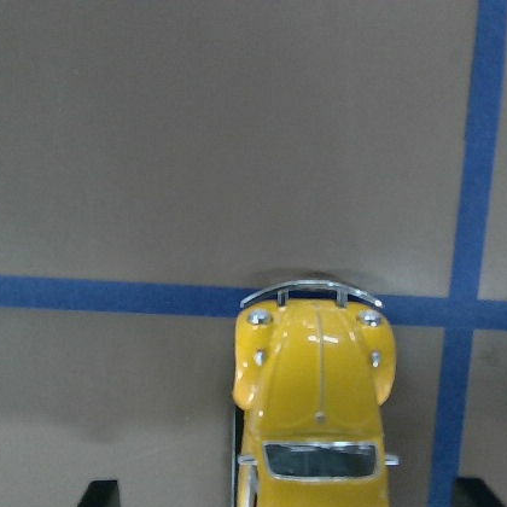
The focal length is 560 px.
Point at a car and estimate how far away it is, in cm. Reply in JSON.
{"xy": [313, 338], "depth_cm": 16.1}
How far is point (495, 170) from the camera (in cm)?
18.2
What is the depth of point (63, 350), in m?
0.18
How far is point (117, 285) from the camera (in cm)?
17.9
